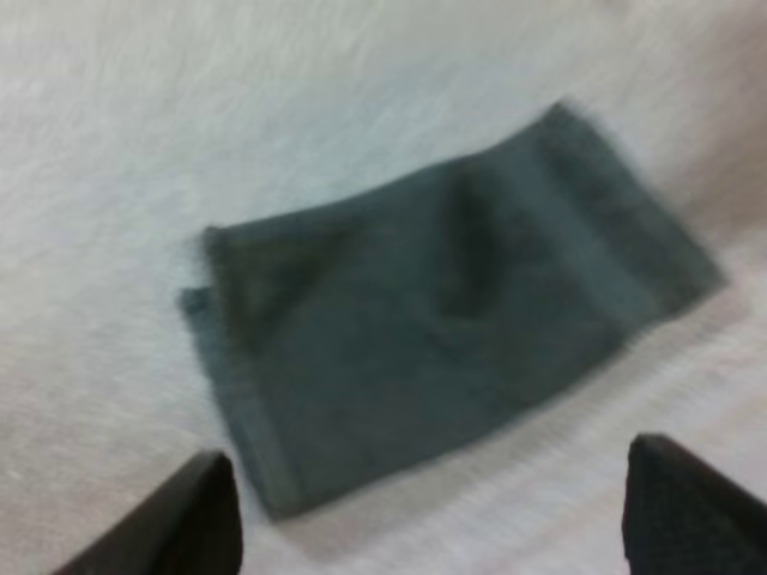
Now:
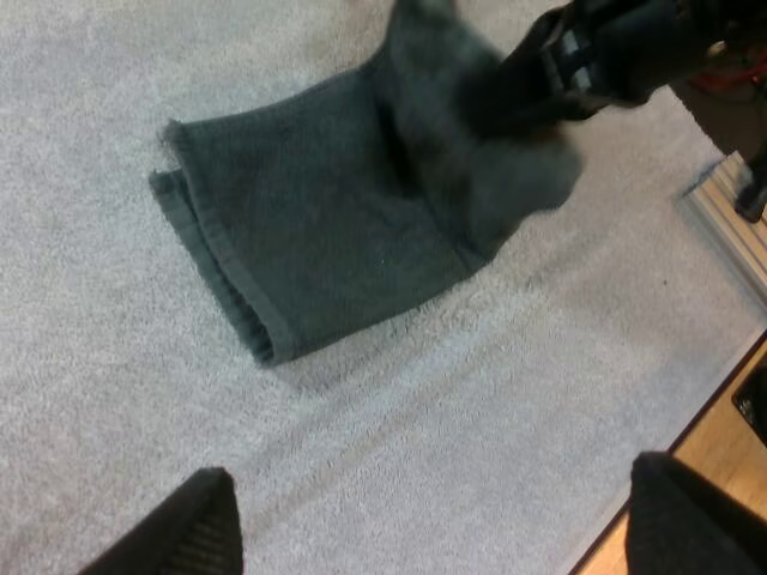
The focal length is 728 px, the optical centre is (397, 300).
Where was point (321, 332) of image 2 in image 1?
[561, 378]
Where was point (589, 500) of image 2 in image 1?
out of view
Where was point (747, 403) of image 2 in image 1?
out of view
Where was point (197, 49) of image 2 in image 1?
[449, 77]
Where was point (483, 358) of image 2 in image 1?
[739, 420]
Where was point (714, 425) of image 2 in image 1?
out of view
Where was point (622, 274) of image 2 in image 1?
out of view
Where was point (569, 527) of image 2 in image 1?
out of view
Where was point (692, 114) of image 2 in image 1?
out of view
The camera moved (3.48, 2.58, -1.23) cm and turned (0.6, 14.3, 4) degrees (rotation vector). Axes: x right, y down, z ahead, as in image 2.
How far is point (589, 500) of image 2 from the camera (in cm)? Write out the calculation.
In image 1: out of view, so can't triangulate
Depth ≈ 46.5 cm
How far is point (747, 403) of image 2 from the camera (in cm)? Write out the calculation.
In image 1: out of view, so can't triangulate
Depth ≈ 54.4 cm
